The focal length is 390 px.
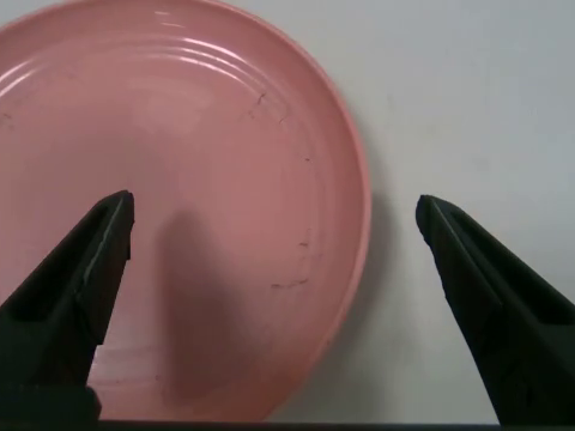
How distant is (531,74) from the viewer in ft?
0.712

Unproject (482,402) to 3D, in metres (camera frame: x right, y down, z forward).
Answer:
(0.070, 0.068, 0.150)

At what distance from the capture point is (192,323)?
14.9 cm

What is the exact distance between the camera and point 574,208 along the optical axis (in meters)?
0.186

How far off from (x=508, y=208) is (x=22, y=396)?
0.624 ft

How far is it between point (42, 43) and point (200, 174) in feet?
0.324

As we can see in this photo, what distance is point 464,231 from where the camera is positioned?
0.106m

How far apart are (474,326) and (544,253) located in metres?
0.103

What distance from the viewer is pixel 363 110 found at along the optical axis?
0.197 m

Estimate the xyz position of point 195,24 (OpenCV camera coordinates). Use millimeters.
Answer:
(-42, -88, 176)

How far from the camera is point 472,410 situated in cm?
14.8

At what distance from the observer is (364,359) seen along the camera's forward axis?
0.495 ft

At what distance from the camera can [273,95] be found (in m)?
0.172

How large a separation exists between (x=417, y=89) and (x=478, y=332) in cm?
14.5

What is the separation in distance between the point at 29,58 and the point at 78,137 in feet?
0.154

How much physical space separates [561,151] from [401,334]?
12.2 cm

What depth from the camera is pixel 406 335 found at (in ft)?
0.513

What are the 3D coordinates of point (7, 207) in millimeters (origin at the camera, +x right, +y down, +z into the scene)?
(-120, -3, 157)
